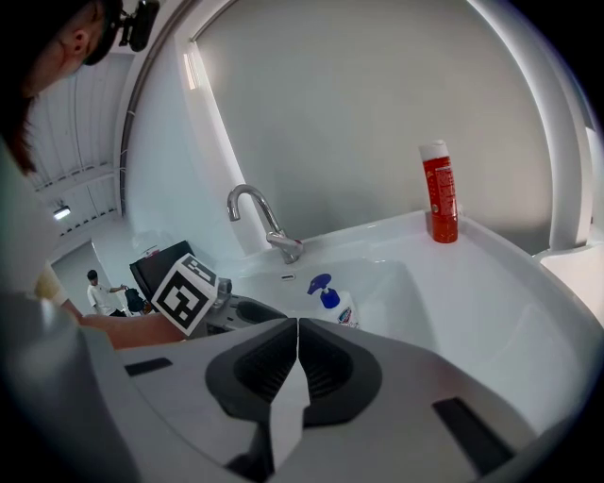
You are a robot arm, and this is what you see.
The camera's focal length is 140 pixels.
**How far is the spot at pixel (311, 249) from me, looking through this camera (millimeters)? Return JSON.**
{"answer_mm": 446}

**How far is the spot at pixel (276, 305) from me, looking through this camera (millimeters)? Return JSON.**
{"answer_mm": 457}

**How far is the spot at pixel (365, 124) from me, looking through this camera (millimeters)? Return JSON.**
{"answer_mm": 367}

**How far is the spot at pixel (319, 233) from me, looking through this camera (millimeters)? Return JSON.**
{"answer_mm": 588}

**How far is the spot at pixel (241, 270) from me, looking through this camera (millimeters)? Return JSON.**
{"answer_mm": 569}

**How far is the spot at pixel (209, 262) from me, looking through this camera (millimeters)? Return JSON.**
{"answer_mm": 778}

